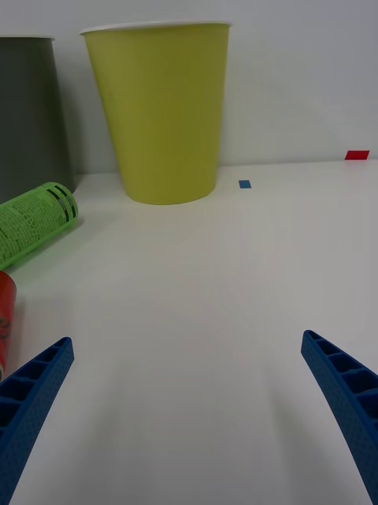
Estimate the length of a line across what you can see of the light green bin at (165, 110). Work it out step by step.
Physical size ~ 22.9 cm
Opposite edges: (155, 22), (159, 204)
Apparent size = sqrt((159 - 155)**2 + (204 - 22)**2) = 182 px
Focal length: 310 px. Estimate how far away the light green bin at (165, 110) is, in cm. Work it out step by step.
Distance from the camera = focal length * physical size / apparent size = 310 * 22.9 / 182 = 39.0 cm
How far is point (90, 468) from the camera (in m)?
0.179
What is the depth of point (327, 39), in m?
0.513
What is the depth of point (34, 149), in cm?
45.8
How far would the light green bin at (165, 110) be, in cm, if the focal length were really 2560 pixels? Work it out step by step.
Distance from the camera = focal length * physical size / apparent size = 2560 * 22.9 / 182 = 322.1 cm
